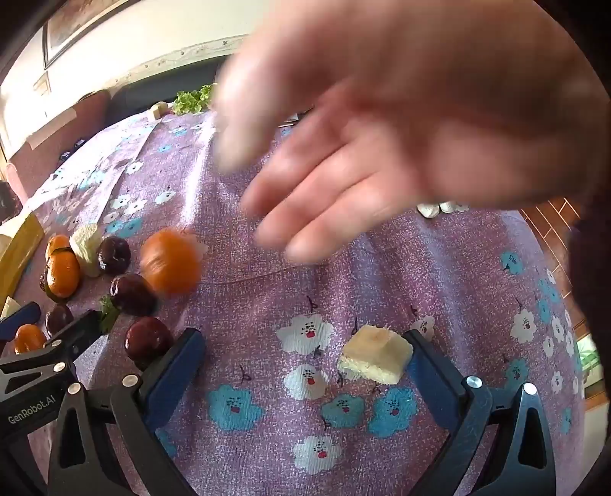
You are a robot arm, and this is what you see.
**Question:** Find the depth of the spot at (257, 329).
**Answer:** 11.3 cm.

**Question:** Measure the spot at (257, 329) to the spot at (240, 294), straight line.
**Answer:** 2.3 cm.

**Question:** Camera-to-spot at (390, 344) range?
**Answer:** 8.6 cm.

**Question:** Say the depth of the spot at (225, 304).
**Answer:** 12.2 cm.

